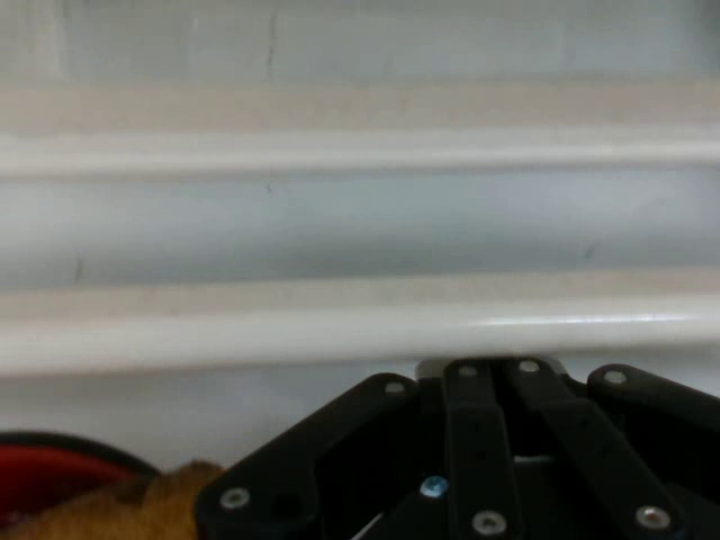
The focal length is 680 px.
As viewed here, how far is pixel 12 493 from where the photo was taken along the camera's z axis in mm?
207

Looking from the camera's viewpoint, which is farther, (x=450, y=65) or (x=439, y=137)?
(x=450, y=65)

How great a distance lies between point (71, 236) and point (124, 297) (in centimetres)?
15.7

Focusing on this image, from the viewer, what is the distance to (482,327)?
0.536 ft

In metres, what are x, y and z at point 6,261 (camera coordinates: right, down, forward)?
(-0.152, -0.003, 0.294)

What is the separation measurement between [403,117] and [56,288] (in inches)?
8.15

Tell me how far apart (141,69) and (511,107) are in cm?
24.9

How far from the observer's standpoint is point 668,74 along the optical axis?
14.12 inches

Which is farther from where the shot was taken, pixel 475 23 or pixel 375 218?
pixel 475 23

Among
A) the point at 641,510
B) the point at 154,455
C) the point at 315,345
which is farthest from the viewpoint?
the point at 154,455

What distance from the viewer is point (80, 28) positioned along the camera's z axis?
0.349 meters

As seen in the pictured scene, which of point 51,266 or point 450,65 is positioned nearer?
point 51,266

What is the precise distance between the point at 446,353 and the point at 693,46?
293 mm

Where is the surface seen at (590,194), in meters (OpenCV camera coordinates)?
(0.109, -0.036, 0.325)

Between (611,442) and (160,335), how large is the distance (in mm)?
98

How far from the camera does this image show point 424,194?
1.052 ft

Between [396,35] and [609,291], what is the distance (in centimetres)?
24.1

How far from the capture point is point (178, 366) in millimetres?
159

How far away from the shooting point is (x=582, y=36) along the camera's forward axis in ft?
1.202

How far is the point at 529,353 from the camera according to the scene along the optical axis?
165 mm

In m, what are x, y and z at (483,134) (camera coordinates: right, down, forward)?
(0.025, -0.027, 0.137)

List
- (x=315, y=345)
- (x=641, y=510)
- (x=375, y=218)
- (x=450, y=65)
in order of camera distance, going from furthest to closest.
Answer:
(x=450, y=65), (x=375, y=218), (x=315, y=345), (x=641, y=510)

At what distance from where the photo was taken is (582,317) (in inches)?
6.20
